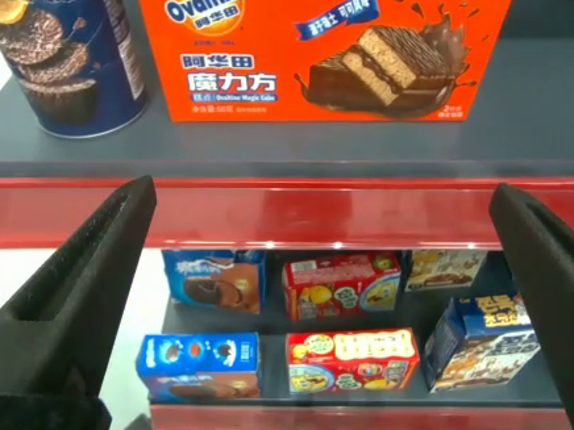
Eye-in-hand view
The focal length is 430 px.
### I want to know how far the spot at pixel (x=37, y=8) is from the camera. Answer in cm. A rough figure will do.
~20 cm

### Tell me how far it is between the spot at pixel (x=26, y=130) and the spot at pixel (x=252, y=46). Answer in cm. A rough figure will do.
~14 cm

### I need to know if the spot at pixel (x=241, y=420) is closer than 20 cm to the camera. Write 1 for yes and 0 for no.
0

